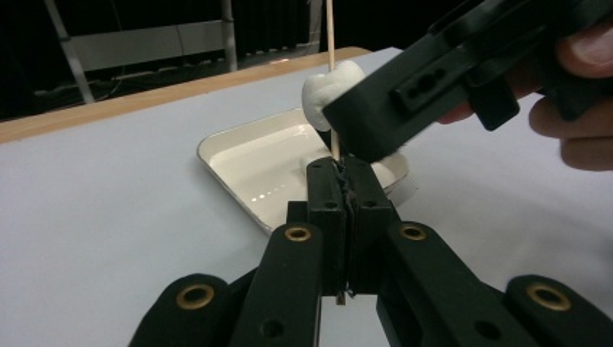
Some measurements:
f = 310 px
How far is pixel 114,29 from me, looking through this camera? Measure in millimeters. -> roughly 1543 mm
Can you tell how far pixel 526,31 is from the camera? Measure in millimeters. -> roughly 84 mm
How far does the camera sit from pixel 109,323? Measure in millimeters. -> roughly 175 mm
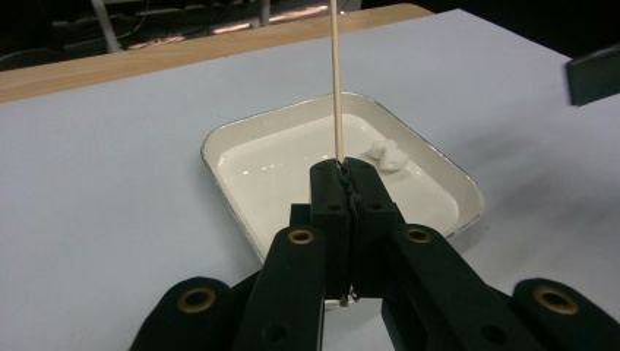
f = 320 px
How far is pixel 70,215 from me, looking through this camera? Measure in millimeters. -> roughly 192 mm
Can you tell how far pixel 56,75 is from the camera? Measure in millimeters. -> roughly 320 mm
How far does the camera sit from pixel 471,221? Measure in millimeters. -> roughly 191 mm
